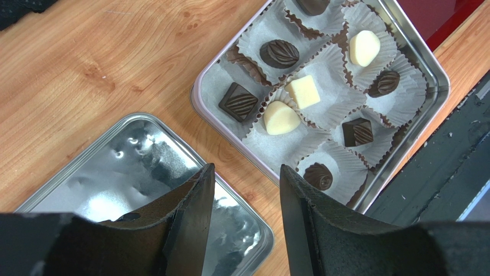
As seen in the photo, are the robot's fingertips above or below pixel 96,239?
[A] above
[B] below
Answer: A
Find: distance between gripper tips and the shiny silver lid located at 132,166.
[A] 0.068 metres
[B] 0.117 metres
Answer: B
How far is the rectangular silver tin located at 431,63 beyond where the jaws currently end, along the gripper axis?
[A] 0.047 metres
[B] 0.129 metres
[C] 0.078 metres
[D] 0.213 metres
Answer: B
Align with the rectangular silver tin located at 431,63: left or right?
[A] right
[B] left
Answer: A
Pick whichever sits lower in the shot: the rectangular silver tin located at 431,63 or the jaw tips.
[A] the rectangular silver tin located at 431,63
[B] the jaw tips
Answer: B
